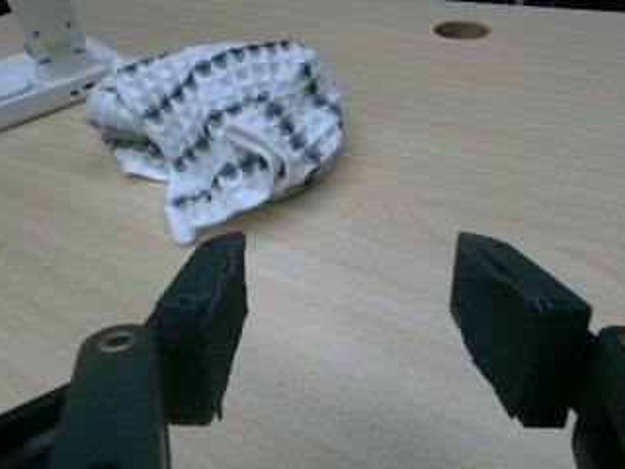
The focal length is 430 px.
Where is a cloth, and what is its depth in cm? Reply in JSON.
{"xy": [215, 114], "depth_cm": 22.1}
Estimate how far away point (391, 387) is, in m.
0.148
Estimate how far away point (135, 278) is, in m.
0.194
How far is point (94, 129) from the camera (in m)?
0.299
